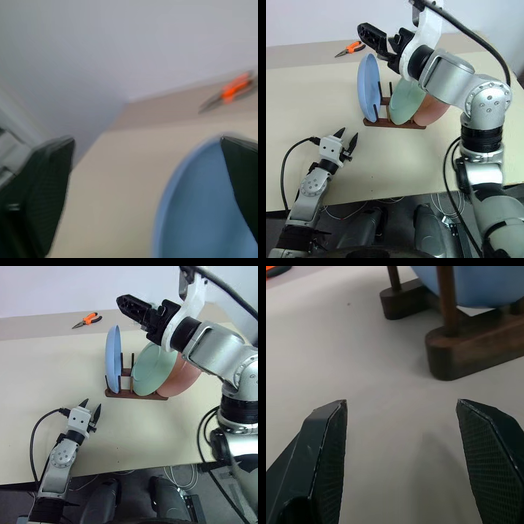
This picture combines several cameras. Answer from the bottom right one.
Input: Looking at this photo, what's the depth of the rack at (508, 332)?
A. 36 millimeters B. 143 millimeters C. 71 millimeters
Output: B.
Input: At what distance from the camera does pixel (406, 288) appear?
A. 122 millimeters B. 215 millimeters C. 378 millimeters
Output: B.
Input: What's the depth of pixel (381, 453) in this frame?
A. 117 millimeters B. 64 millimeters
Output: A.
